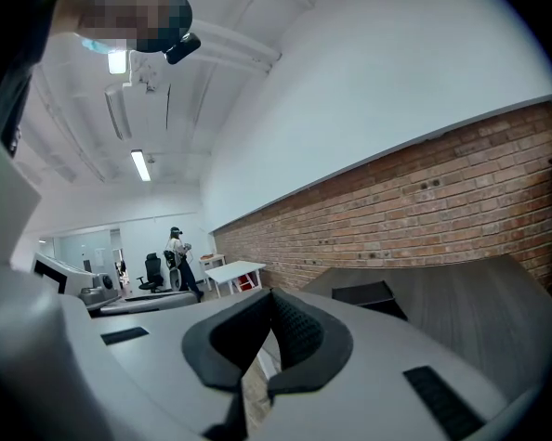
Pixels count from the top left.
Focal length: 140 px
**Compare the spot at (168,103) with the container at (366,293): which one is closer to the camera?**
container at (366,293)

**Compare the spot at (387,212) with the spot at (144,200): which one is closer to the camera?**
spot at (387,212)

**Compare the spot at (257,233) with the spot at (217,205): which one is closer to the camera?**
spot at (257,233)

**Compare the spot at (153,264) with the spot at (317,111): which one is closer to the camera?**
spot at (317,111)

**How far does the container at (366,293) sit from the spot at (144,200)? Report lengths in centimeters. Just the number.**
464

**How far is the spot at (317,111) from the spot at (387,212)? Report lengths in centimeters. Just the number.**
80

